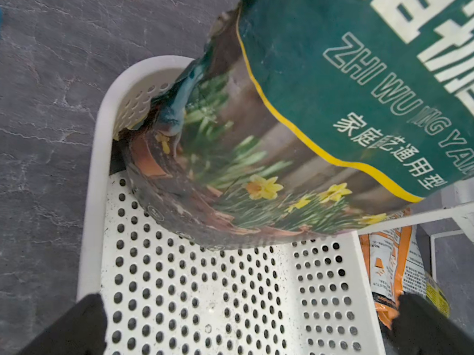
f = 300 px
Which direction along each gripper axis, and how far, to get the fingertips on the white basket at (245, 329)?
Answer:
0.002 metres to the left, 0.185 metres down and 0.112 metres forward
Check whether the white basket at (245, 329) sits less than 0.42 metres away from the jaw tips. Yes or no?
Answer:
yes
